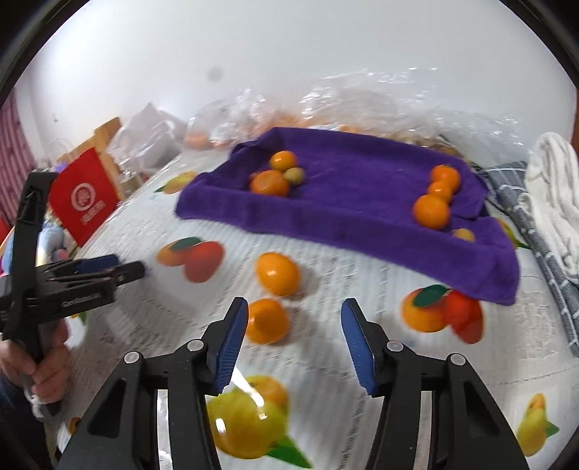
Q: Which one's further back, point (148, 203) or point (303, 77)?
A: That's point (303, 77).
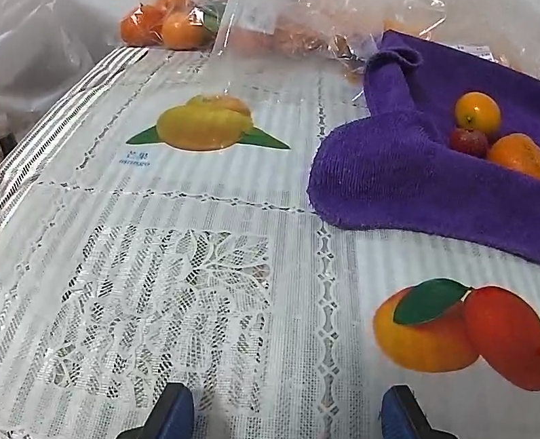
Q: Which one's further back, point (497, 110) or point (526, 83)?
A: That's point (526, 83).
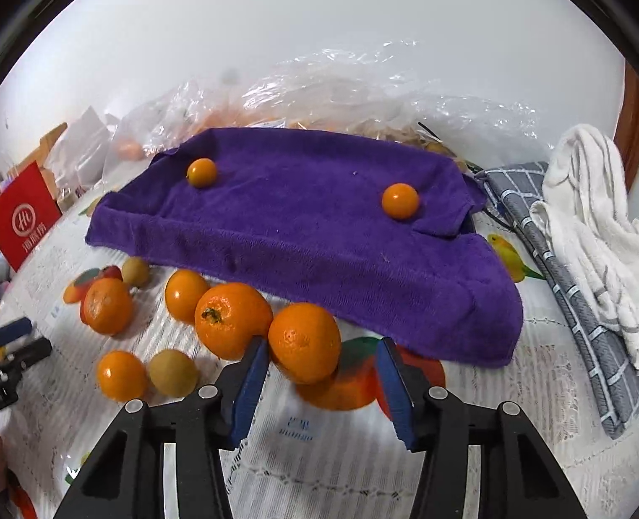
Q: Which one's further back, point (395, 199) or point (336, 80)?
A: That's point (336, 80).
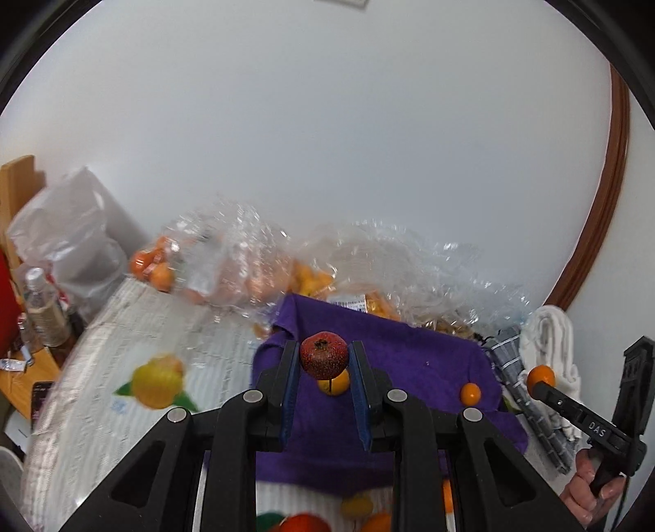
Q: Which one's further back, point (284, 207) or point (287, 313)?
A: That's point (284, 207).
